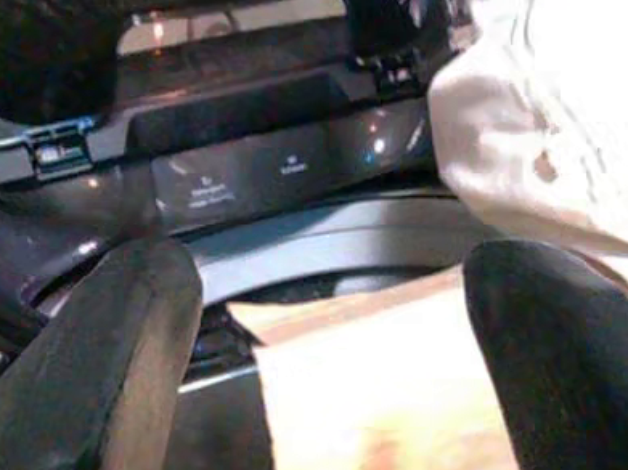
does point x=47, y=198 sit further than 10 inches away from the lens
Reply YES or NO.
YES
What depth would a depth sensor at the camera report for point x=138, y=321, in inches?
2.9
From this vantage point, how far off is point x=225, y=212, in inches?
24.6
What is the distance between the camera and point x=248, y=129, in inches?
24.2
